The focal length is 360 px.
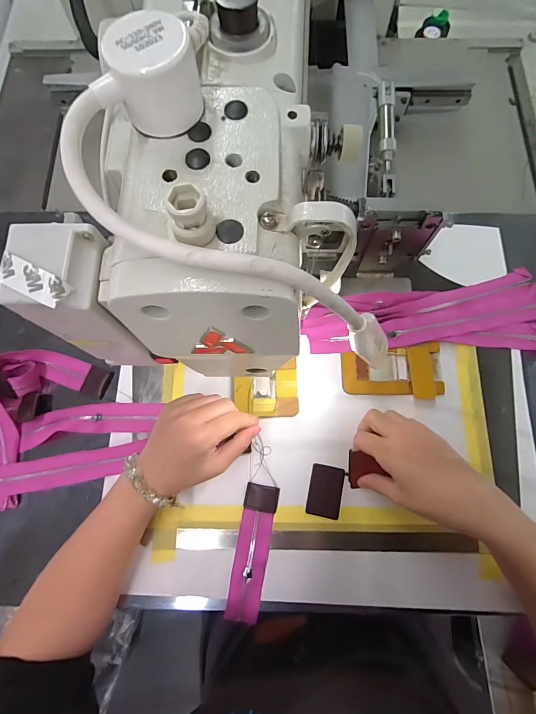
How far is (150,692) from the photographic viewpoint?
1.037 m

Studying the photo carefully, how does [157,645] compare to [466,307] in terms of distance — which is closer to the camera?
[466,307]

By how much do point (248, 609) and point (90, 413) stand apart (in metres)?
0.266

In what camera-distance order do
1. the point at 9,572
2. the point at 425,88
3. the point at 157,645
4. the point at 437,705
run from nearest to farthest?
the point at 9,572
the point at 437,705
the point at 425,88
the point at 157,645

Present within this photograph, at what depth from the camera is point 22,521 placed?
1.266ft

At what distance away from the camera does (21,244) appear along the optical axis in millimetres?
183

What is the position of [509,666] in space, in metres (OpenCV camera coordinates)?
(0.372, 0.477, 0.551)

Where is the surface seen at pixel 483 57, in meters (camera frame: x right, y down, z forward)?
(0.338, -0.471, 0.563)

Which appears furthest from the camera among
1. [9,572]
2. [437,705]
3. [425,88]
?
[425,88]

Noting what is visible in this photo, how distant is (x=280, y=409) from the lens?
1.308ft

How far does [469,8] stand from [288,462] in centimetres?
105.0

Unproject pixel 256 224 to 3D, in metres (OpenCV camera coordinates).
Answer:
(-0.006, -0.063, 0.169)

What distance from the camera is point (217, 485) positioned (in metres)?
0.430

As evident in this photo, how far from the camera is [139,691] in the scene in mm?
1036

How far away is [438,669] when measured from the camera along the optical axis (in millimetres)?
431

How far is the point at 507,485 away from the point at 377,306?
234 mm

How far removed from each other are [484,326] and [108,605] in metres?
0.486

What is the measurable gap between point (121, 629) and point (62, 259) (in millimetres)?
560

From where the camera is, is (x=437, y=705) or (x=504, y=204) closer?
(x=437, y=705)

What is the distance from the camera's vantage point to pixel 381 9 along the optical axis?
540 mm

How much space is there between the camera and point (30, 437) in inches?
15.79

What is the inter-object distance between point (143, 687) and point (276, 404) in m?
1.175
